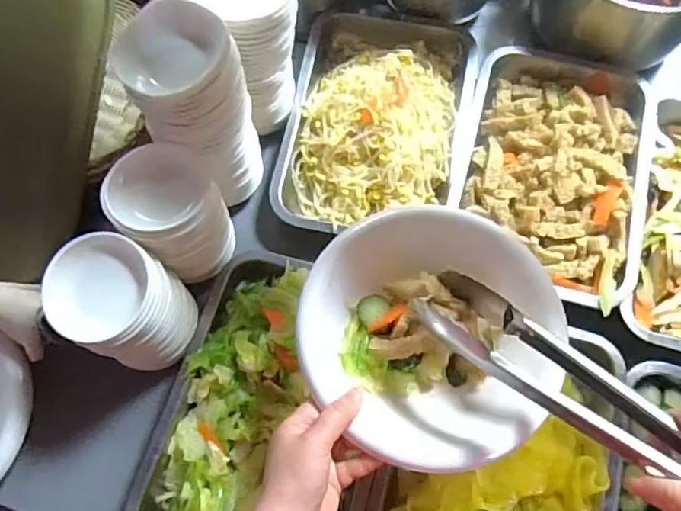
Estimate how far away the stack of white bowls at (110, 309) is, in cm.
49.7
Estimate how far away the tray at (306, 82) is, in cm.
63.8
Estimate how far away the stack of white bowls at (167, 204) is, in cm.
52.6
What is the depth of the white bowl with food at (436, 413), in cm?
44.7
